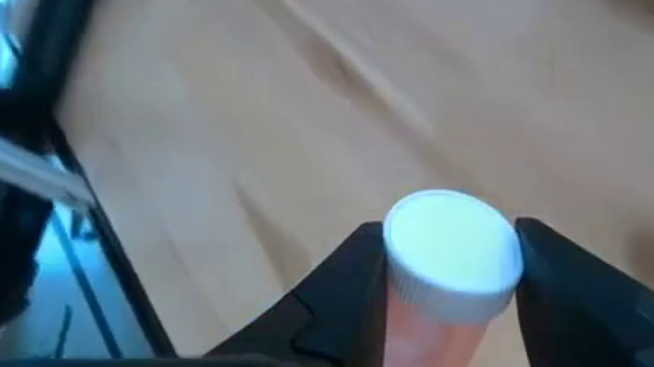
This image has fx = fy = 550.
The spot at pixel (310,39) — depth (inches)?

Around 11.8 in.

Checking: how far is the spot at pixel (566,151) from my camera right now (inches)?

Around 7.9 in.

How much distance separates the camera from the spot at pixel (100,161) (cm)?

Around 46.8 cm.

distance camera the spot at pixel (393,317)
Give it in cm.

Around 9.5 cm.

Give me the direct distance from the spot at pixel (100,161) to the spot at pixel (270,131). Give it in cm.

Around 21.0 cm.

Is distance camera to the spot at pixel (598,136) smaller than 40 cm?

Yes.

